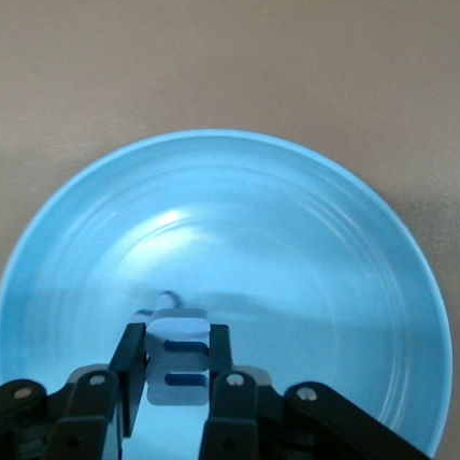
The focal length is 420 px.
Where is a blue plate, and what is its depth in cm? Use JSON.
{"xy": [243, 223], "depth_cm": 19.2}
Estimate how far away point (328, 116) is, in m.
0.196
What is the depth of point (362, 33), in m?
0.194
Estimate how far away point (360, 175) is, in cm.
19.5
